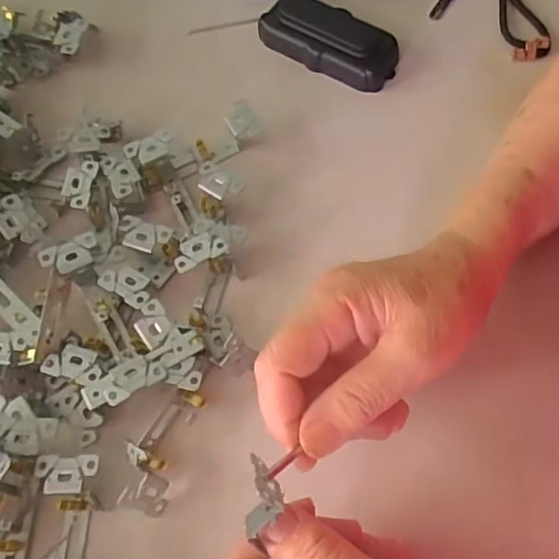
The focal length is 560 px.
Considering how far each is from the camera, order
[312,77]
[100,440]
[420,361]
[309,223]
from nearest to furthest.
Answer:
[420,361] → [100,440] → [309,223] → [312,77]

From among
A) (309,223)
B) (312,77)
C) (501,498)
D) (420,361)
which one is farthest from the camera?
(312,77)

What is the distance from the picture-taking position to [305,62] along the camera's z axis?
1.438 feet

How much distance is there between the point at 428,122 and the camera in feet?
1.382

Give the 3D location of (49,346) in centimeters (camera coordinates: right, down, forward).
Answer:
(-12.6, 3.8, 34.9)

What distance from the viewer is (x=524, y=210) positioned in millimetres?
292

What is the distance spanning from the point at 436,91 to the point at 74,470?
35.4 centimetres

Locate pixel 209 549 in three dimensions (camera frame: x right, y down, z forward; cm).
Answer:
(-3.5, 14.7, 31.7)

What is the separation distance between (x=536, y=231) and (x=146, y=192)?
0.260 metres

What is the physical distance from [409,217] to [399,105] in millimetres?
94

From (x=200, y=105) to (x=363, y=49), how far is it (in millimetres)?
134

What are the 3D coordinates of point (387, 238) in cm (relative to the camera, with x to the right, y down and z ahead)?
(7.8, -3.0, 38.8)

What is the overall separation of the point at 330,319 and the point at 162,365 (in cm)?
12.5

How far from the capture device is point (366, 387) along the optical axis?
24.2 cm

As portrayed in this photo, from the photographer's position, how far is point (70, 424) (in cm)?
35.4

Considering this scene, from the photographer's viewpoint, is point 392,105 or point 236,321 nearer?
point 236,321

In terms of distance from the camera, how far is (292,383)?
0.805ft

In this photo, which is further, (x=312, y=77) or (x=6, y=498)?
(x=312, y=77)

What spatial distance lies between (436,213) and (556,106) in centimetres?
10.9

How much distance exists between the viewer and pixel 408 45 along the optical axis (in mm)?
436

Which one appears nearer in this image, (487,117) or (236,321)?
(236,321)

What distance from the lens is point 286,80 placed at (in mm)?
449

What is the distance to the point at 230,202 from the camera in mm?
389
